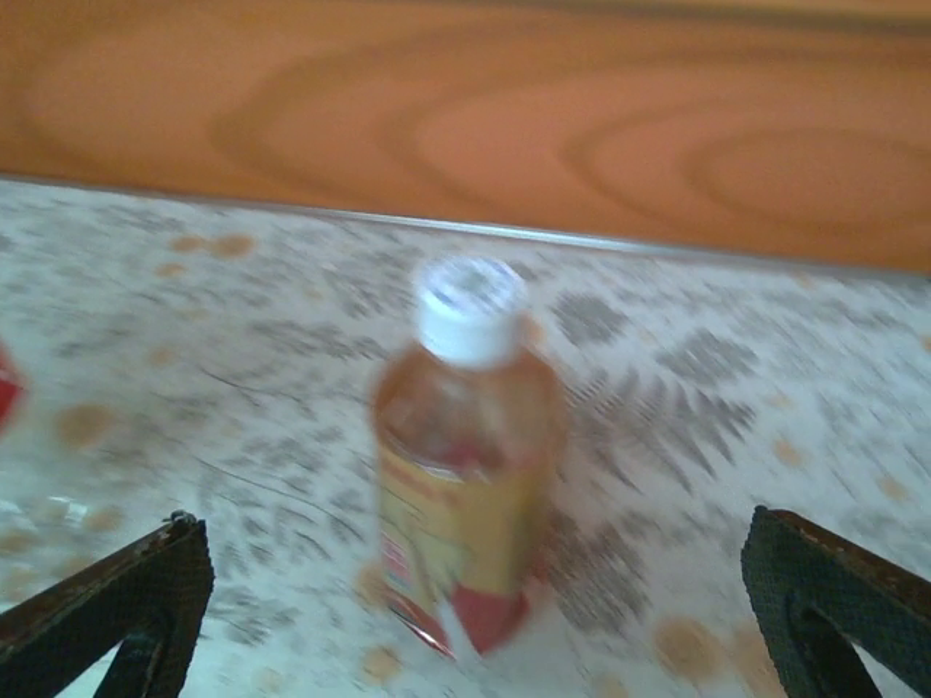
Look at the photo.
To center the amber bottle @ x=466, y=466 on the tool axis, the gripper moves 0.003 m left and 0.032 m down.
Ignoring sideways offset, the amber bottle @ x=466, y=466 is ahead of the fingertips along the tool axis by 0.063 m.
